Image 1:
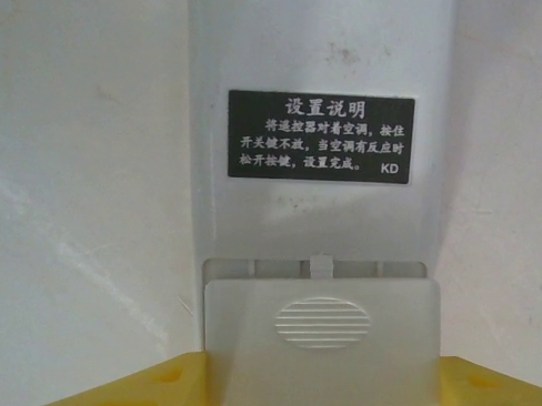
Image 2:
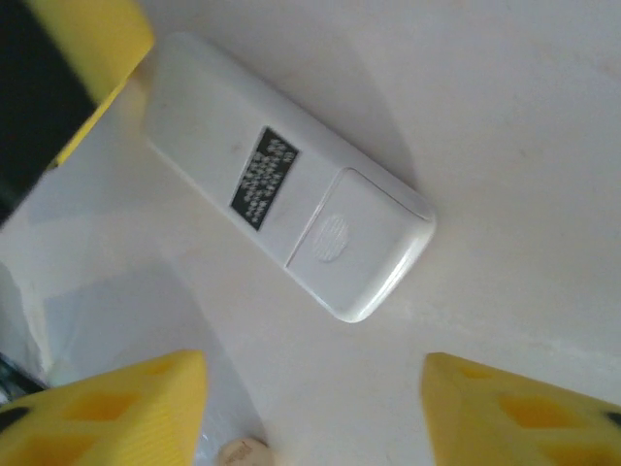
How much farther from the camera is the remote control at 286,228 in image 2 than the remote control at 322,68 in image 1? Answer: 5.5 centimetres
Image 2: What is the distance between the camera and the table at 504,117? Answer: about 11.2 centimetres
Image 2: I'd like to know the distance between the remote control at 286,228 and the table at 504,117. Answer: about 7.9 centimetres
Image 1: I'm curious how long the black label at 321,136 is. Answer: about 3.7 centimetres
